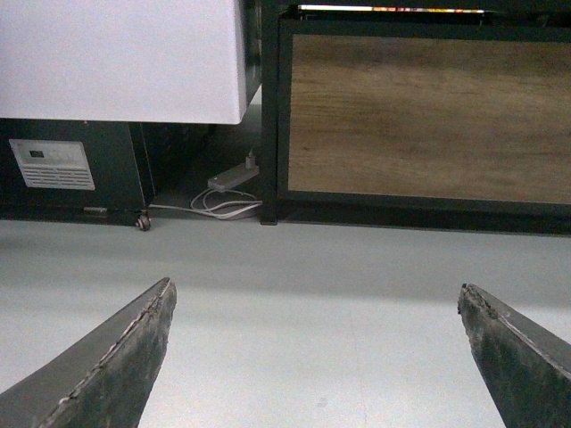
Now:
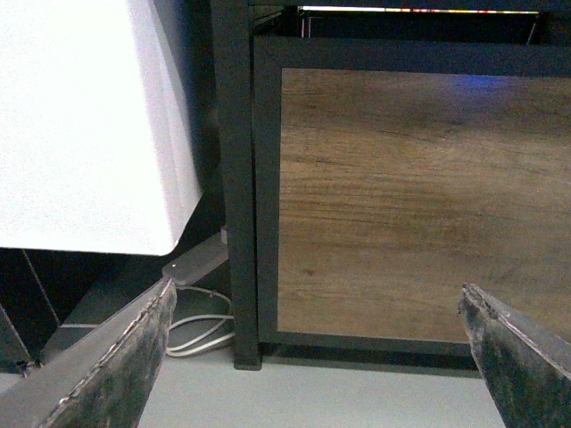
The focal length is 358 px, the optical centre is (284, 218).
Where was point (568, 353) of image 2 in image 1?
on the gripper
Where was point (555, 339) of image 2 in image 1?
on the gripper
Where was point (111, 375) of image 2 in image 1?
on the gripper
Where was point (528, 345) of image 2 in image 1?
on the gripper
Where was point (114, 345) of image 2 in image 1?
on the gripper
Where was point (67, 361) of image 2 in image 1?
on the gripper
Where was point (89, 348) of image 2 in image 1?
on the gripper
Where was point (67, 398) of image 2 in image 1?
on the gripper
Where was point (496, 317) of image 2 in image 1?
on the gripper
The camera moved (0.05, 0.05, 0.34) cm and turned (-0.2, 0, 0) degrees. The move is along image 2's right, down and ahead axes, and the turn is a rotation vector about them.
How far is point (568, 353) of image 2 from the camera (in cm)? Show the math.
Match in image 1: it moves with the camera, so can't triangulate
Depth by eye ≈ 7.1 cm
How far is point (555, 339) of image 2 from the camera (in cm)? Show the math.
Match in image 1: it moves with the camera, so can't triangulate
Depth by eye ≈ 7.6 cm
